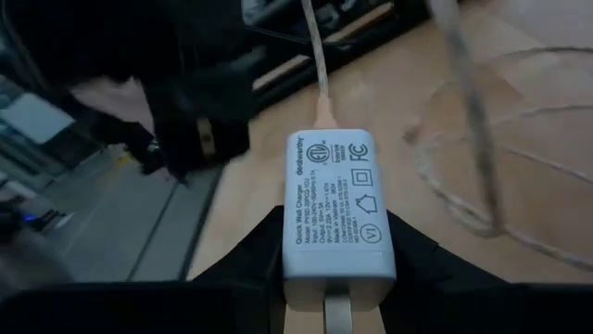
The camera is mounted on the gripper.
What's the depth to the charger seen at (337, 206)?
=> 7.8 cm
What's the spatial distance between the spot at (326, 289) and the charger seen at (337, 206)?
=> 2.1 cm
the depth at the spot at (207, 212)?
=> 41.8 cm
Give me the range from the camera to the spot at (527, 213).
=> 19.1 cm
